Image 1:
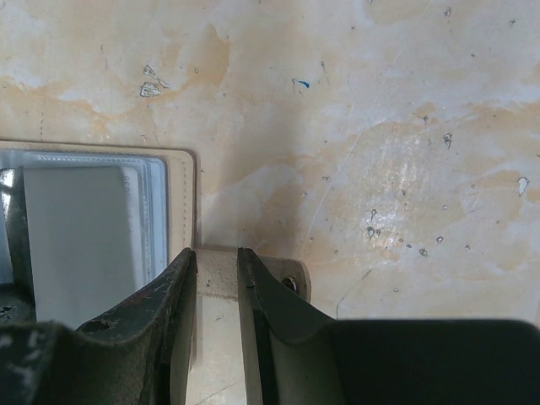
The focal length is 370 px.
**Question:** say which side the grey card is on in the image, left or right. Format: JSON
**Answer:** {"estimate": "left"}

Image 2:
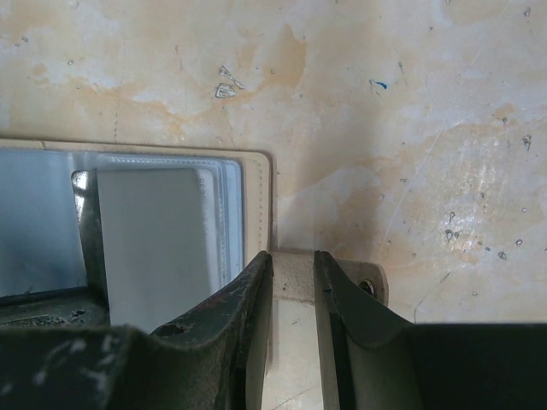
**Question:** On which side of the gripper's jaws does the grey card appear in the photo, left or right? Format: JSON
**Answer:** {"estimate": "left"}

